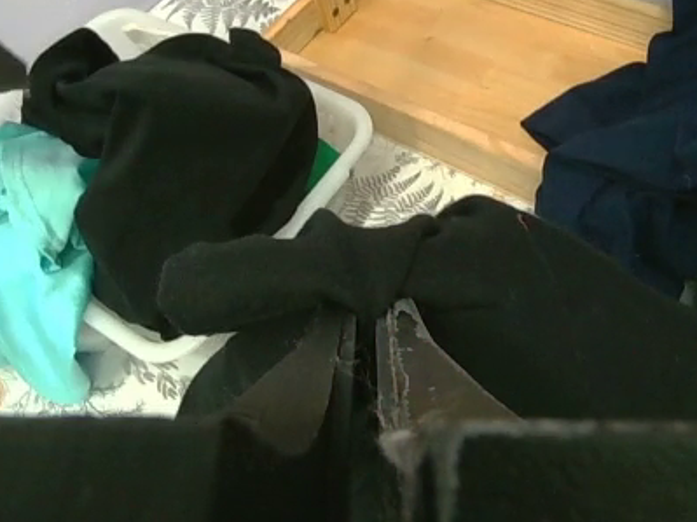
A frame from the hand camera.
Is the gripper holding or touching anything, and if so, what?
Yes, it is gripping a piece of black cloth between its fingers.
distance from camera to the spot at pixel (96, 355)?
Around 60.8 centimeters
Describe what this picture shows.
A gripper's two fingers are pinching a black cloth, with a white basket of dark and turquoise fabric on the left, a wooden tray or frame behind, and dark blue cloth on the right, over a surface with a fern-like leaf pattern.
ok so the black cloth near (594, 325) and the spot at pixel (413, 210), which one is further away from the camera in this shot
The spot at pixel (413, 210)
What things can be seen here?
Black cloth, a white basket, turquoise cloth, a bit of green, dark blue cloth, a wooden tray or frame, a leaf-patterned surface and the gripper's fingers.
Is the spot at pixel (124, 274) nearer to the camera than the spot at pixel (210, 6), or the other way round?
The spot at pixel (124, 274)
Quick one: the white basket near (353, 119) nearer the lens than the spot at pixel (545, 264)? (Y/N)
N
